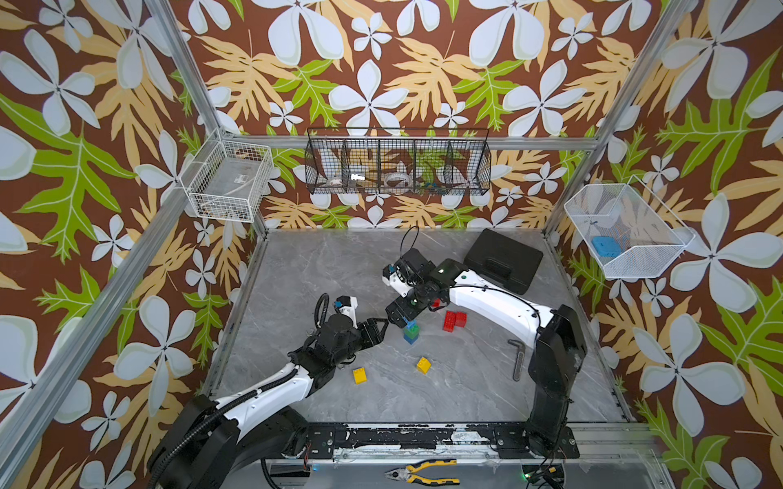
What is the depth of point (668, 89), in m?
0.73
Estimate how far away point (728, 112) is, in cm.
58.9
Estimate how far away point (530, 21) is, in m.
0.72
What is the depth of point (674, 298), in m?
0.70
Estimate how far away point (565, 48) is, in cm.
76.5
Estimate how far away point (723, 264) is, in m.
0.59
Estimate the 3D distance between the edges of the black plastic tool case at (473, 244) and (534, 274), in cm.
23.4
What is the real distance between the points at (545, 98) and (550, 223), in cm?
52.1
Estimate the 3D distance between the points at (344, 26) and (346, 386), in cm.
93.6
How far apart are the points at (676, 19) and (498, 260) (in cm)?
72.9
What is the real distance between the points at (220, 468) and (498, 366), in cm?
72.5
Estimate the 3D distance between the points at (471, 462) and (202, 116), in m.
1.19
